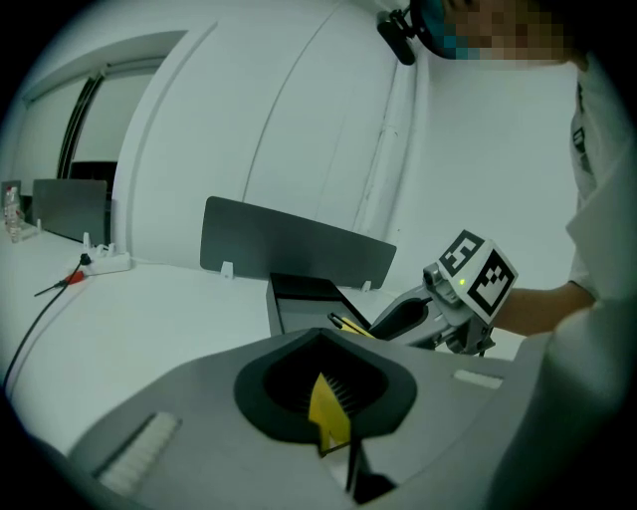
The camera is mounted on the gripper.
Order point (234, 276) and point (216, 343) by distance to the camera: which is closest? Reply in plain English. The nearer one is point (216, 343).
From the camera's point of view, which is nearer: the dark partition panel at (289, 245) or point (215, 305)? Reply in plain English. Going with point (215, 305).
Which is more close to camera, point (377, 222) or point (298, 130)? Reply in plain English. Point (298, 130) sits closer.
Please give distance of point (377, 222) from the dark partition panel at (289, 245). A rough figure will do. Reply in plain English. Best guess: 51 cm.
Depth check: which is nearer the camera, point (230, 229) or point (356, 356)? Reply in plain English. Point (356, 356) is closest.
